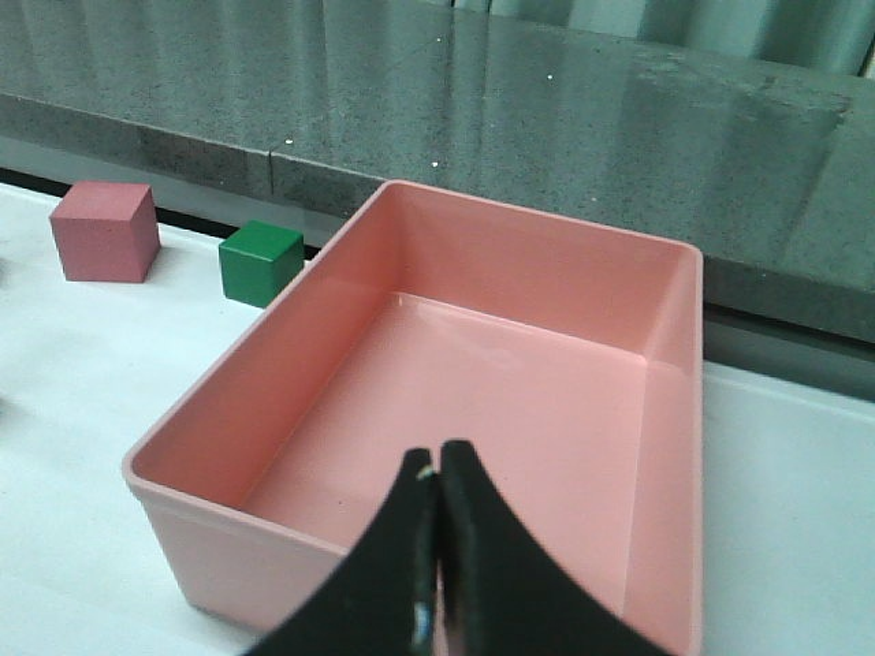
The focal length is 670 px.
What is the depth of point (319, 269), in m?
0.42
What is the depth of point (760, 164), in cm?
64.7
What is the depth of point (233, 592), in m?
0.31
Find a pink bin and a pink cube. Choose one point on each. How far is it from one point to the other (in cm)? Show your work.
Pink bin: pixel (533, 335), depth ≈ 54.0 cm
Pink cube: pixel (104, 226), depth ≈ 52.2 cm
Offset in the image plane ≈ 34.4 cm
Depth offset = 54.0 - 52.2 = 1.8 cm
Distance = sqrt(offset in the image plane^2 + depth offset^2) = sqrt(34.4^2 + 1.8^2) = 34.4 cm
